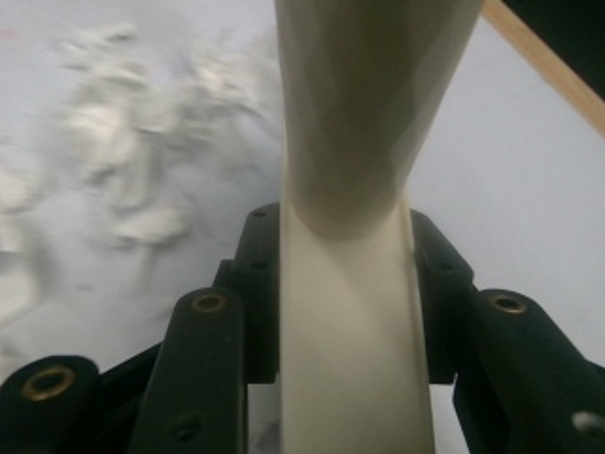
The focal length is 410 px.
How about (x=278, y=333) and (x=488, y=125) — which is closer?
(x=278, y=333)

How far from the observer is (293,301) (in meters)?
0.081

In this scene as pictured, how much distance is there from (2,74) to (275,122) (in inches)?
4.32

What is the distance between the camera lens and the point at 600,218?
245 millimetres

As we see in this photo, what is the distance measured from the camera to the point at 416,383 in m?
0.073

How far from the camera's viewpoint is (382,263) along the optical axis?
0.281 feet

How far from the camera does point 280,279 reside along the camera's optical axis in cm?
8.4

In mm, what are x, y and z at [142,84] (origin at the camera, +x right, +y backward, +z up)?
(-68, -174, 61)

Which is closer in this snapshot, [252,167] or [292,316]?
[292,316]

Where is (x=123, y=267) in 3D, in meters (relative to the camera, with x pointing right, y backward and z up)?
(-0.060, -0.138, -0.014)

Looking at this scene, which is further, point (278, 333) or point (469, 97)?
point (469, 97)

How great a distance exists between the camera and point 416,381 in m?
0.073

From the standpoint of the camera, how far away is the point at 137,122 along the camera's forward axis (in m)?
0.155

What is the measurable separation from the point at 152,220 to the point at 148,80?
0.070 meters

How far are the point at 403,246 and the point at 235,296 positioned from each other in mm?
37

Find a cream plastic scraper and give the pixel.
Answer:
(354, 142)

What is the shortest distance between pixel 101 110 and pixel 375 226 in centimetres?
11.8

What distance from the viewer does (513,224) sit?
0.709ft
